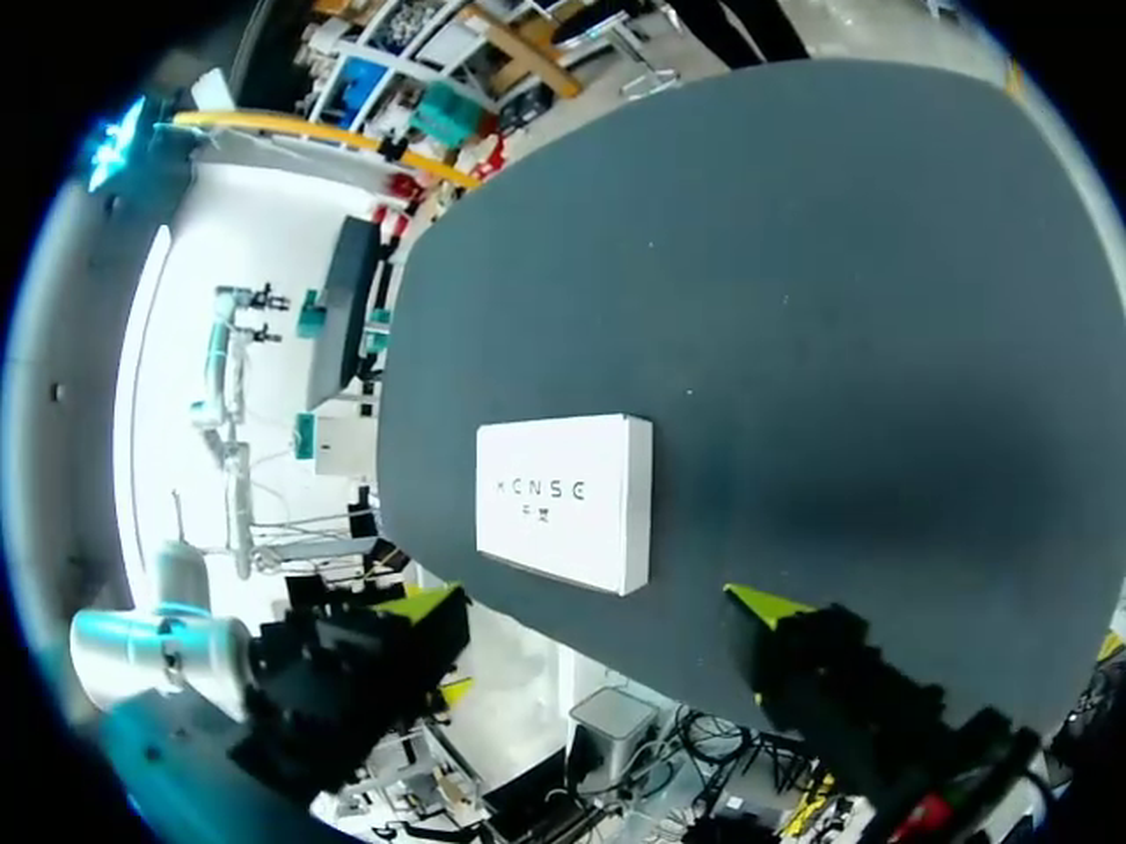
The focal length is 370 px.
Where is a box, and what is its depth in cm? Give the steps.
Position in the image: (569, 498)
Endpoints: (563, 419), (563, 581)
Span in the image = 581 − 419 = 162 px
True span ≈ 14.9 cm
Depth = focal length × true span / span in the image = 370 × 14.9 / 162 = 34.0 cm
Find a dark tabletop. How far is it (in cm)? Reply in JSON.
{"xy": [827, 315], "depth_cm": 21.9}
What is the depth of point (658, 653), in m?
0.304
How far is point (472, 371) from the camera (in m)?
0.502
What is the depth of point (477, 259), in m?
0.515
